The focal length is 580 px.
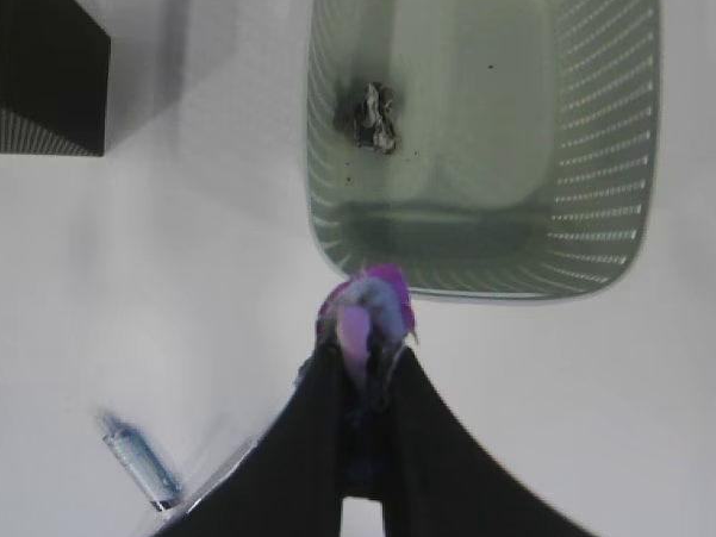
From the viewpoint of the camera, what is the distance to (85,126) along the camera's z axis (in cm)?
31.2

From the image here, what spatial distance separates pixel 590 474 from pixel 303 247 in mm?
209

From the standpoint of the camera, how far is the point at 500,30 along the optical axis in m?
0.34

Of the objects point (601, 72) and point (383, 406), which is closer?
point (383, 406)

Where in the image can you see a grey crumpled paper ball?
(374,117)

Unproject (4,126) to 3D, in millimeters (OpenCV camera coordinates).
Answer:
(-163, -66, 272)

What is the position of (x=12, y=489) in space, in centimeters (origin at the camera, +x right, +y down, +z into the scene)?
(-19.0, 12.2, 33.3)

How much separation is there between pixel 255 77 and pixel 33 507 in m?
0.27

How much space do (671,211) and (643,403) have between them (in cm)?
11.3

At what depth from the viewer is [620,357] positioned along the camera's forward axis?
13.45 inches

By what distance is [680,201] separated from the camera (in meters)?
0.34

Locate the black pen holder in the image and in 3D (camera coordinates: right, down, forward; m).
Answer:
(36,77), at (-0.142, -0.084, 0.258)

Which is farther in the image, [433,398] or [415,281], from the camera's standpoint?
[415,281]

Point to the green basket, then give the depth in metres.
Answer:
(602, 156), 0.296 metres

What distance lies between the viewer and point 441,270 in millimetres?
328

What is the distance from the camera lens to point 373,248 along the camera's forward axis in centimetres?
33.8

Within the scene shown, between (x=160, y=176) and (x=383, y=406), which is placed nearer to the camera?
(x=383, y=406)

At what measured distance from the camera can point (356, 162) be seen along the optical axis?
337mm

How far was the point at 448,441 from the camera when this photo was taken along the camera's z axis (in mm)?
84

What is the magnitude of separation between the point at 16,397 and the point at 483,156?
297mm
